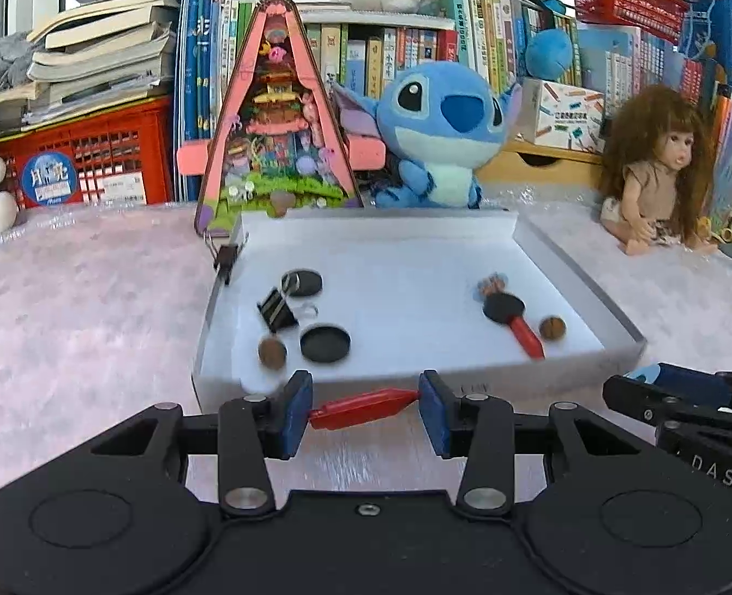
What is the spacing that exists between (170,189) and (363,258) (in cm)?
28.5

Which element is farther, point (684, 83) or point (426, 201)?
point (684, 83)

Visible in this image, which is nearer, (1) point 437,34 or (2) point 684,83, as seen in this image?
(1) point 437,34

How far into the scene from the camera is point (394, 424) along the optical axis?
0.743 ft

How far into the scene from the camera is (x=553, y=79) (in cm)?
47.8

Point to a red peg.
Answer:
[363, 409]

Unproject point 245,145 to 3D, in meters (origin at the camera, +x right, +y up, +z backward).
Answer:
(-0.125, 0.156, -0.385)

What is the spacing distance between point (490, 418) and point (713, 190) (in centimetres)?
79.3

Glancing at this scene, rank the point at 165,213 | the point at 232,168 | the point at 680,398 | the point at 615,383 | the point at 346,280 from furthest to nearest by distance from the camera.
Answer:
the point at 165,213
the point at 232,168
the point at 346,280
the point at 615,383
the point at 680,398

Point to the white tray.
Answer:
(579, 266)

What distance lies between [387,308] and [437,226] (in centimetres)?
14.3

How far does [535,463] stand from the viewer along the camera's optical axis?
20.4 cm

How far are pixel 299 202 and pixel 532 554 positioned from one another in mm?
412

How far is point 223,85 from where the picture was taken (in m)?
0.421

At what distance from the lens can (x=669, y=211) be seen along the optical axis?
467 millimetres

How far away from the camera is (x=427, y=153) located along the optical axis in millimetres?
404

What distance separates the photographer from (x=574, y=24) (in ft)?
1.537

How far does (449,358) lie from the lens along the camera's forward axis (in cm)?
27.6

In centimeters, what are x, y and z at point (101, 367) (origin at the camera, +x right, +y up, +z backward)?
(-18.4, -5.0, -23.8)
